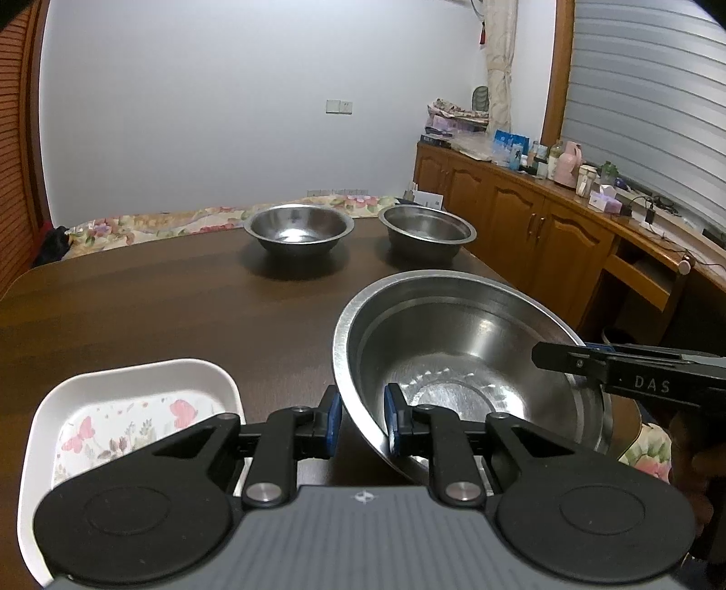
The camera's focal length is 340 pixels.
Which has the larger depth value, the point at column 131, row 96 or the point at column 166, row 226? the point at column 131, row 96
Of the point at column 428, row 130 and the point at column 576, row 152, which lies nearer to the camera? the point at column 576, row 152
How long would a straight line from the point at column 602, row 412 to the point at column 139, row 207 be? roughly 7.5 feet
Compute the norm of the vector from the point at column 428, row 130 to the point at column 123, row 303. roughly 7.4 feet
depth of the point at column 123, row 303 roughly 0.9 feet
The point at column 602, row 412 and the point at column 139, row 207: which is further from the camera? the point at column 139, row 207
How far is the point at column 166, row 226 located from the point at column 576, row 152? roughly 6.0 feet
